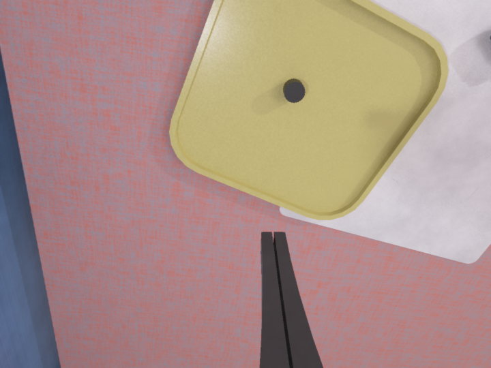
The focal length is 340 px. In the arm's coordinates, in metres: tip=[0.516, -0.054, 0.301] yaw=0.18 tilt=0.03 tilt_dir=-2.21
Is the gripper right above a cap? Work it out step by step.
Cap: at (294, 90)
Going straight down, the gripper lands at: (262, 93)
Offset right in the picture ~ 0.028 m
Offset up in the picture ~ 0.006 m
Picture right, in the arm's axes = (cos(yaw), sin(yaw)) = (cos(0.18), sin(0.18)) = (0.984, 0.179)
Picture up, in the arm's axes = (-sin(yaw), cos(yaw)) = (-0.179, 0.984)
Move = offset right * picture right + offset up * picture up = 0.028 * (0.984, 0.179) + 0.006 * (-0.179, 0.984) = (0.026, 0.011) m
Target = tip + move = (0.516, -0.054) + (0.026, 0.011) = (0.542, -0.043) m
Length of the move = sqrt(0.026**2 + 0.011**2) = 0.028 m
Lined up (within 0.02 m)? 0.028 >= 0.02, so no
